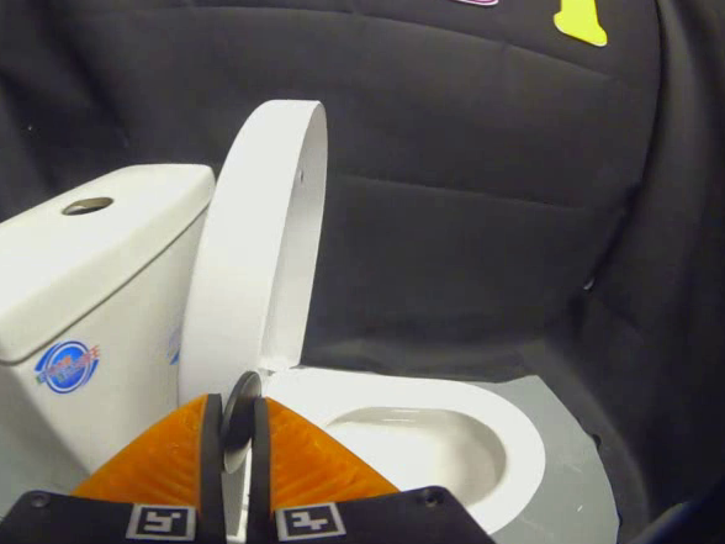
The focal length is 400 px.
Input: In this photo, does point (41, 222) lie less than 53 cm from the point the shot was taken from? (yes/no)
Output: Yes
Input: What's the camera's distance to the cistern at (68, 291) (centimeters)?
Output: 20.2 cm
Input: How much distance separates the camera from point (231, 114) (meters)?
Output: 0.703 m
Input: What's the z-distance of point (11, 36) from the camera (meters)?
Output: 0.521 m
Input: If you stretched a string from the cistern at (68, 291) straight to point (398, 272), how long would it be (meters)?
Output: 0.759 m
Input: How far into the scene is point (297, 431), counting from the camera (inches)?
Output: 4.9 in
